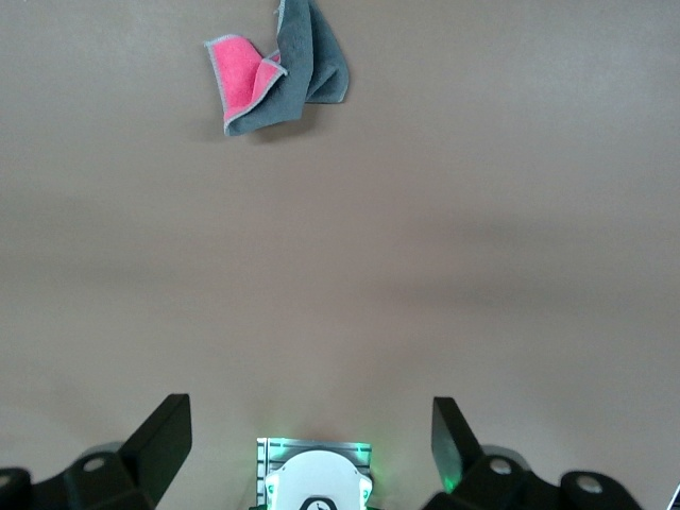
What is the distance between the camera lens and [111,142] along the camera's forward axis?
1.736 feet

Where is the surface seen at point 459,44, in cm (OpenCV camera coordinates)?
(14.3, -26.0, 49.8)

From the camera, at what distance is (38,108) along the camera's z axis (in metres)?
0.513

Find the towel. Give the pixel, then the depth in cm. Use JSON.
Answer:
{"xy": [274, 70], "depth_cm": 44.1}

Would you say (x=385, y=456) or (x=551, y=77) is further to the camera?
(x=385, y=456)

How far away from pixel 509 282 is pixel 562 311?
10.3cm

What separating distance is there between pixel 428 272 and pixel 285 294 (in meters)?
0.212

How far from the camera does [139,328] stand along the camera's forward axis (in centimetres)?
62.1

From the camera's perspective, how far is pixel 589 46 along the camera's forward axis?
0.501 metres

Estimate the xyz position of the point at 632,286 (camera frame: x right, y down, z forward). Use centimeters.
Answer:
(43.6, 4.5, 61.2)

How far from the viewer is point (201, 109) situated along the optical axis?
0.519m

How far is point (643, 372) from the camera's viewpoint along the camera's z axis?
0.664m

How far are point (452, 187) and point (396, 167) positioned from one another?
81 millimetres

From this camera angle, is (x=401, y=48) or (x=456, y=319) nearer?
(x=401, y=48)

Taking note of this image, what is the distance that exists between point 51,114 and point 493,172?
57.7 cm

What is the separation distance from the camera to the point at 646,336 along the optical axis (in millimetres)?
642

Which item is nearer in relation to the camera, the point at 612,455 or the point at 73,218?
the point at 73,218

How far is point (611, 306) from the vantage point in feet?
2.043
